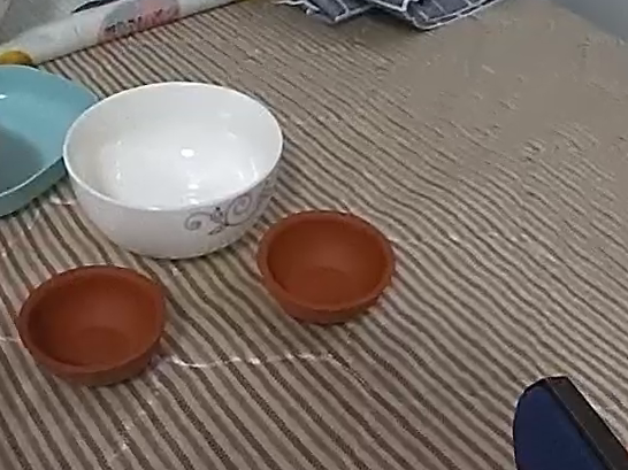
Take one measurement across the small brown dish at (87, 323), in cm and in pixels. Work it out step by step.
Physical size ≈ 7.2 cm
Edge pixels: (18, 326), (165, 326)
Size in the image = 165 - 18 = 147 px
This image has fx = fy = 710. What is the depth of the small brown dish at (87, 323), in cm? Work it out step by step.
Depth = focal length · physical size / size in the image = 710 · 7.2 / 147 = 34.8 cm
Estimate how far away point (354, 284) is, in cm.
37.0
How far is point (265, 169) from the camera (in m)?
0.395
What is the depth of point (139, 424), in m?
0.317
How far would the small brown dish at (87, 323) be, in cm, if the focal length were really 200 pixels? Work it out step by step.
Depth = focal length · physical size / size in the image = 200 · 7.2 / 147 = 9.8 cm
